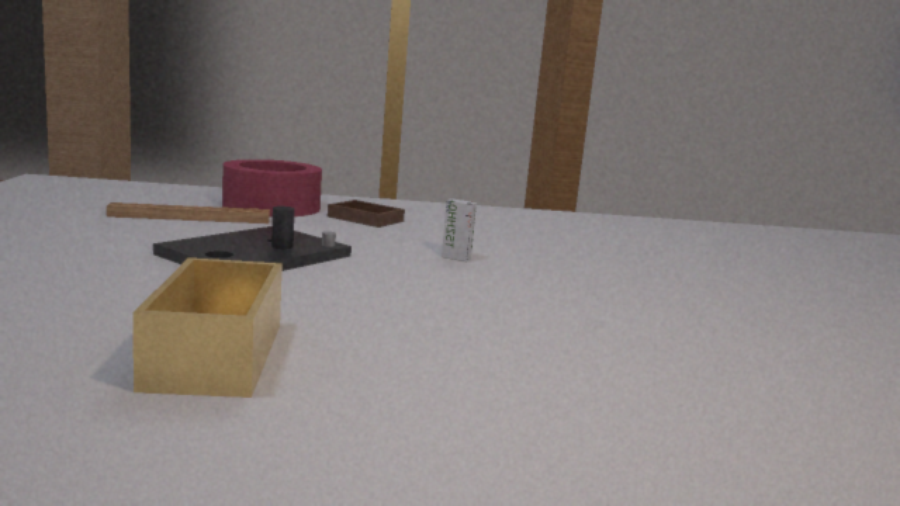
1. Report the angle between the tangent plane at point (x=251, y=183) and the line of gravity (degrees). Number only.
0
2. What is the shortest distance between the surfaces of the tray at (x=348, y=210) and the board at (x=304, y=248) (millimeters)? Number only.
110
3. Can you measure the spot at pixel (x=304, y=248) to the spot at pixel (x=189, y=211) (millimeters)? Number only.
178
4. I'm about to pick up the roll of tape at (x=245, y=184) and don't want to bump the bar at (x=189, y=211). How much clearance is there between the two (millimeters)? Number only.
16
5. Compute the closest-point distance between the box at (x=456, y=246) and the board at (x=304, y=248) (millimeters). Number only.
86
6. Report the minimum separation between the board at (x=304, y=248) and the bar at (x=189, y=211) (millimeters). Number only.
50
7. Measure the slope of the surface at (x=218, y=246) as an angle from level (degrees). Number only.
2
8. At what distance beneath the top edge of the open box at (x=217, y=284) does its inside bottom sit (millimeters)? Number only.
38
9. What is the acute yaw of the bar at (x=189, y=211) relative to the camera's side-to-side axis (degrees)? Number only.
12
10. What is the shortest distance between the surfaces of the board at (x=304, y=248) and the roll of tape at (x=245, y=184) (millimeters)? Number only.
85
